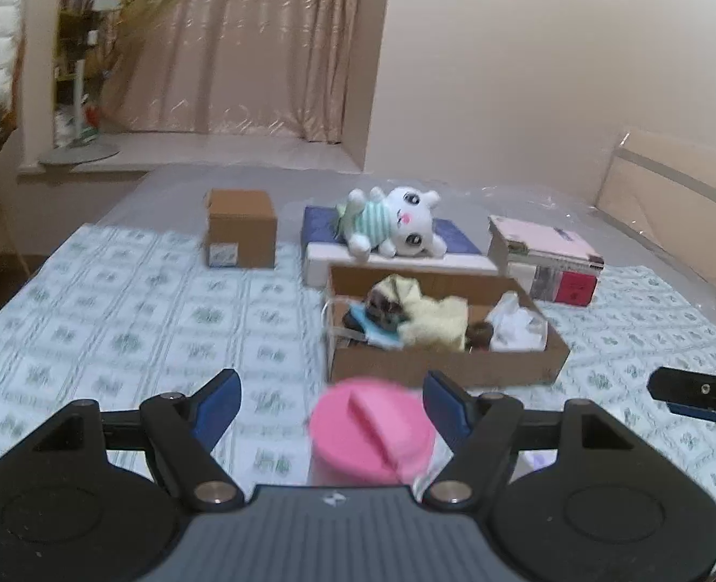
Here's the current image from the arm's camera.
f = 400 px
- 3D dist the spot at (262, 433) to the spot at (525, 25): 1.72 m
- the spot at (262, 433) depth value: 0.40 m
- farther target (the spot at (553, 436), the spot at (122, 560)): the spot at (553, 436)
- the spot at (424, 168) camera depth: 1.53 m
